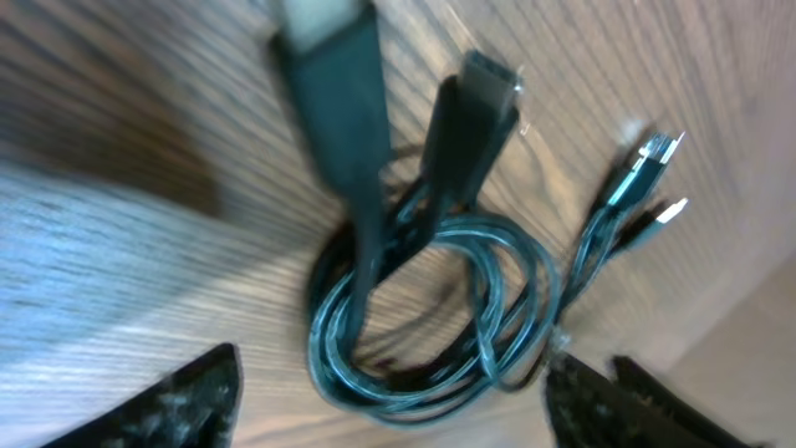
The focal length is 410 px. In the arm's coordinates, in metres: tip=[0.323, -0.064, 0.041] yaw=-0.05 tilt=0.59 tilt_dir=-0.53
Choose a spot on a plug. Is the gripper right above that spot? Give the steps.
Plug: pixel (637, 176)
Spot straight below the gripper: (313, 237)
Gap right in the image ≈ 0.172 m
Gap up in the image ≈ -0.029 m, after correcting for the viewing angle (in raw pixels, the point is above the landing spot)
Image right, in the arm's axes = (cos(yaw), sin(yaw)) = (cos(-0.05), sin(-0.05)) = (0.999, -0.050)
Image up, in the arm's axes = (-sin(yaw), cos(yaw)) = (0.050, 0.999)
Move = gap right * image right + gap up * image up = 0.172 * (0.999, -0.050) + (-0.029) * (0.050, 0.999) = (0.170, -0.038) m
Goal = tip + move = (0.323, -0.064) + (0.170, -0.038) = (0.493, -0.102) m
Distance to move = sqrt(0.170^2 + (-0.038)^2) = 0.174 m
Lined up (within 0.02 m)? 0.174 >= 0.02, so no
